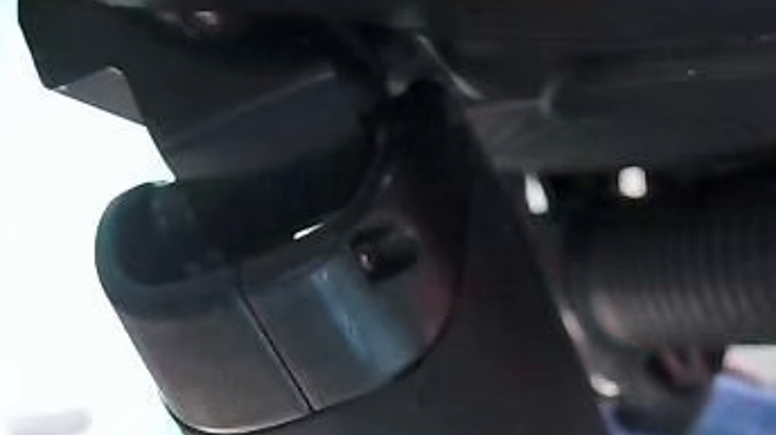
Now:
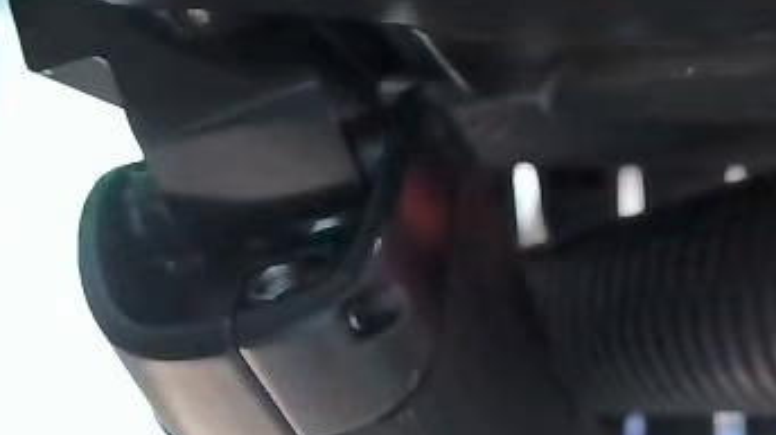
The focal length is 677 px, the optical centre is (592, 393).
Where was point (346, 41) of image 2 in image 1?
on the gripper
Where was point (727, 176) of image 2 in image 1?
out of view
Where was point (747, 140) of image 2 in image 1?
on the gripper
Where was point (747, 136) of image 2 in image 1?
on the gripper
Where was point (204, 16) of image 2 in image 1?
on the gripper
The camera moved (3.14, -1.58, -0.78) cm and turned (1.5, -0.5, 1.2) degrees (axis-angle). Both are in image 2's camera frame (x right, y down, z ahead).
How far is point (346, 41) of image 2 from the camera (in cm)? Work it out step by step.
In image 1: it moves with the camera, so can't triangulate
Depth ≈ 6.2 cm
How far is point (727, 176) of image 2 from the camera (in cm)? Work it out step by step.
In image 1: out of view, so can't triangulate
Depth ≈ 8.8 cm
